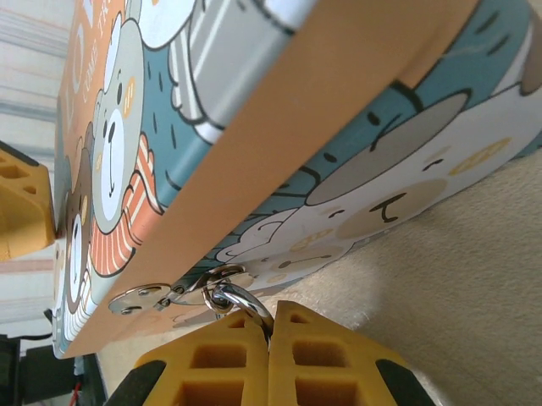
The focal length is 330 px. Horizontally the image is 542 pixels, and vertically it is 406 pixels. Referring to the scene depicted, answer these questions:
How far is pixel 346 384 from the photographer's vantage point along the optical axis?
60 millimetres

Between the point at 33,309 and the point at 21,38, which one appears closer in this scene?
the point at 21,38

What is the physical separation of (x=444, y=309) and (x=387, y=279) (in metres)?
0.017

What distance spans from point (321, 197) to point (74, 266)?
7.8 cm

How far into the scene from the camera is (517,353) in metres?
0.071

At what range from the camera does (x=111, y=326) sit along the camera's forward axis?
0.310ft

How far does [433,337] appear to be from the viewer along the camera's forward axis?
85mm

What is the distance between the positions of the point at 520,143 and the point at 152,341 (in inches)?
10.08

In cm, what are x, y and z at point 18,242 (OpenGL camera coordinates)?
(-9.2, -1.5, -12.1)

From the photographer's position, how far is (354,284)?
4.16 inches

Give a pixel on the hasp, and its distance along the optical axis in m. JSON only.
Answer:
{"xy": [139, 298], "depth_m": 0.077}

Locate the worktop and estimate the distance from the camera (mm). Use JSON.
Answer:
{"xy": [474, 278], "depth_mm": 78}

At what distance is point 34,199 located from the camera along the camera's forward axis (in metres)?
0.117

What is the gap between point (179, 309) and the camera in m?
0.108

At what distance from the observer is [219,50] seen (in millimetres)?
37

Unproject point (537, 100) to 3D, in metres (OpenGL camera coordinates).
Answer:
(0.042, 0.016, -0.052)

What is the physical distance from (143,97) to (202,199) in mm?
22

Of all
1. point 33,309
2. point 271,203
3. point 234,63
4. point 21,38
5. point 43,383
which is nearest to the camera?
point 234,63

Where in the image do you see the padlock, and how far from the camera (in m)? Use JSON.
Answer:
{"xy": [248, 306], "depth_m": 0.082}

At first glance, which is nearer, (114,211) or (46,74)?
(114,211)
